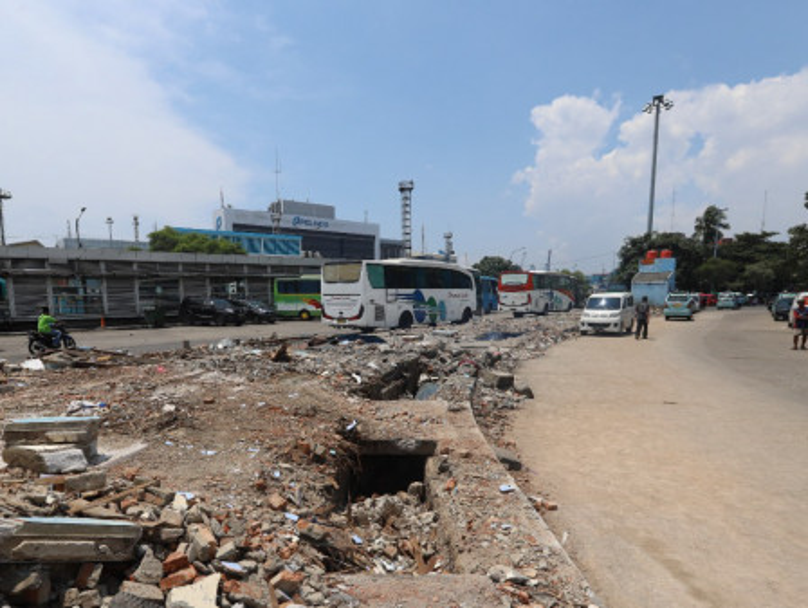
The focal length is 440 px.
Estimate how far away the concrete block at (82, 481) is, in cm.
332.7
